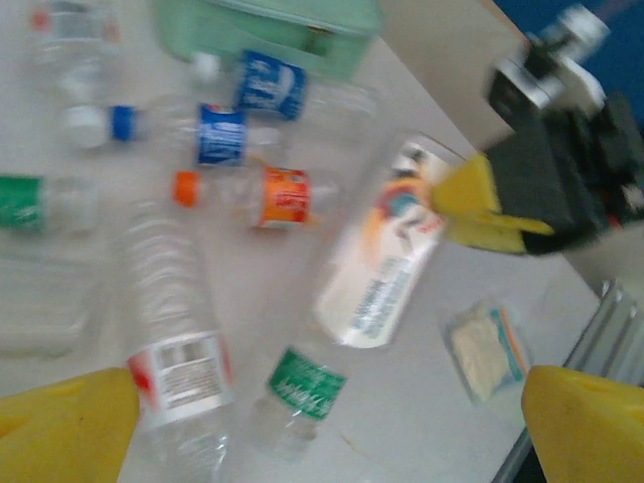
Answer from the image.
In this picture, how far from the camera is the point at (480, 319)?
about 0.439m
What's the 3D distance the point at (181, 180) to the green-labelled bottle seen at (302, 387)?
about 0.199m
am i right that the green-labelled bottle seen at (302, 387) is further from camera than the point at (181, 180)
no
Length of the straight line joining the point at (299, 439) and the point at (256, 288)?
about 0.152m
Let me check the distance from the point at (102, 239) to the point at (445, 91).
about 0.575m
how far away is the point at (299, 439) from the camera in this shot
about 0.231m
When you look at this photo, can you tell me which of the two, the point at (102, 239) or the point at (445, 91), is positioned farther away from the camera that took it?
the point at (445, 91)
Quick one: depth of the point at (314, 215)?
about 0.351m
